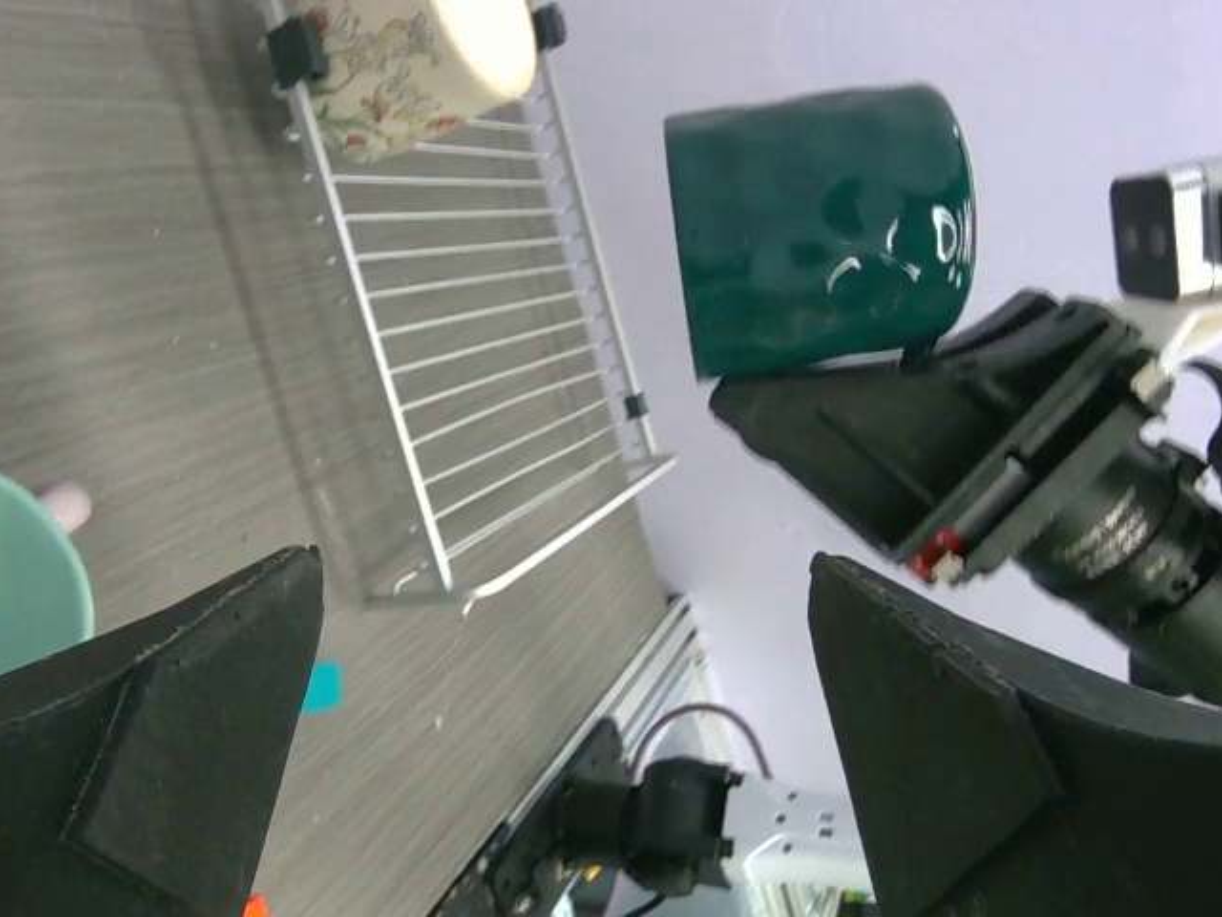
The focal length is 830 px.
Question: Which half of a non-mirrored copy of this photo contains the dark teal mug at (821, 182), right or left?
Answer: right

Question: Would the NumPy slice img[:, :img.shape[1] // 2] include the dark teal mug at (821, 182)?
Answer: no

